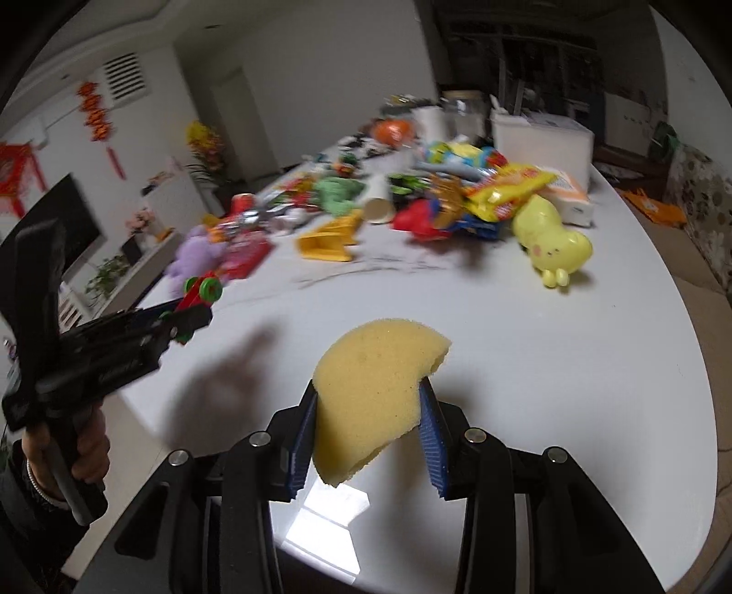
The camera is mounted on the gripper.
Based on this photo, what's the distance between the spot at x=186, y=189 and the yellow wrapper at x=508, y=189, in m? 2.999
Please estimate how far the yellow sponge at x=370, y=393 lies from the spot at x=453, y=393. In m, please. 0.091
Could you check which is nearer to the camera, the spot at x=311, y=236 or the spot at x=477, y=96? spot at x=311, y=236
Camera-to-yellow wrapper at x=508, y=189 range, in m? 0.242
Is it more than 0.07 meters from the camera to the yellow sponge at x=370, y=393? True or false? true
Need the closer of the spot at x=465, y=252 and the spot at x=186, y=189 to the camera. spot at x=465, y=252
